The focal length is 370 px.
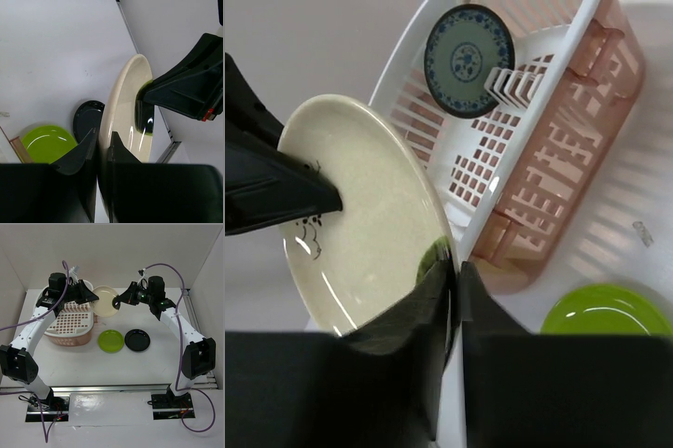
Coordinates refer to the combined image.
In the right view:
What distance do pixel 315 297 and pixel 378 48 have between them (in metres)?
0.607

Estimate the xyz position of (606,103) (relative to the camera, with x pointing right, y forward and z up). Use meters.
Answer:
(0.162, 0.367, 0.125)

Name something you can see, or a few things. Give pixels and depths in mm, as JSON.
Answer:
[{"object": "dark teal patterned plate", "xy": [469, 49], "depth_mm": 512}]

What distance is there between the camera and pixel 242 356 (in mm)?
33

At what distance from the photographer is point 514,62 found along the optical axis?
0.526 meters

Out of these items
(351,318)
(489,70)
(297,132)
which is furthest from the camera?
(489,70)

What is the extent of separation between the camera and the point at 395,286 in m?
0.186

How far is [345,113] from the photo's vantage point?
0.534ft

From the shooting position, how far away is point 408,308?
0.306ft

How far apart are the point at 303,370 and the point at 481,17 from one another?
21.82 inches

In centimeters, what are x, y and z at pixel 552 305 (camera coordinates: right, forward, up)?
(12.2, 42.8, -9.7)

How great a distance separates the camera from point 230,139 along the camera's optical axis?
0.200 m

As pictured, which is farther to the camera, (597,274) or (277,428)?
(597,274)

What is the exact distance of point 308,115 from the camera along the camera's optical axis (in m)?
0.180

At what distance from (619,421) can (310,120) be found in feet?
0.610

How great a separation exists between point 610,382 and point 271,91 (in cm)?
73.3

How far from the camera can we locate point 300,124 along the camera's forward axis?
0.189m

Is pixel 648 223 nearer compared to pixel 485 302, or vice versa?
pixel 485 302
